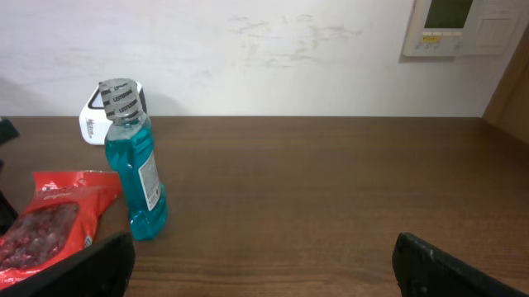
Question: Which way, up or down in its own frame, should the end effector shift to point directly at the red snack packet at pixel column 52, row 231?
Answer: Go down.

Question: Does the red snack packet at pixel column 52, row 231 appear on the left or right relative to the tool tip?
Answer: Confirmed: left.

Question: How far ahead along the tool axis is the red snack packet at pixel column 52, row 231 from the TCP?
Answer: 14.7 cm more.

